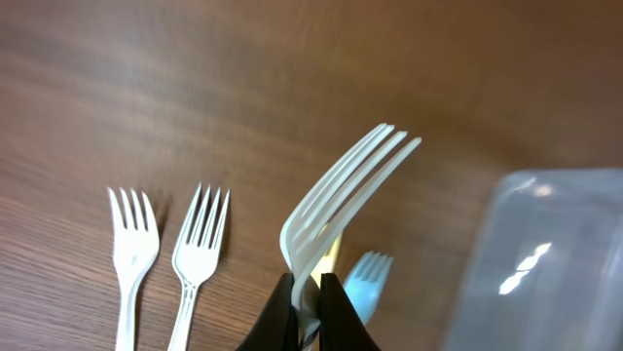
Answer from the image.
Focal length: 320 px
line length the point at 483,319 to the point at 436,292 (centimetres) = 4.6
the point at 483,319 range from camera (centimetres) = 23.8
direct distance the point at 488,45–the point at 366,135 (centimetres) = 11.0
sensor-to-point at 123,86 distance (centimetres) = 19.6
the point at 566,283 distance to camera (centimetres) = 24.5
